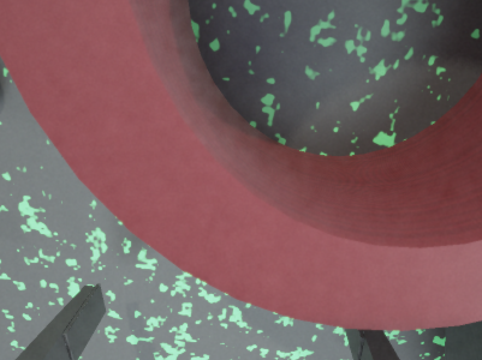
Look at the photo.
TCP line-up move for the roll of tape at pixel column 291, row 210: right 0.015 meters, up 0.041 meters
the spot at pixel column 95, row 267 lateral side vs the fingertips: left
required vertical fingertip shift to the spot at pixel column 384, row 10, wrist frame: up 0.070 meters
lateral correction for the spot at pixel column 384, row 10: right 0.039 meters
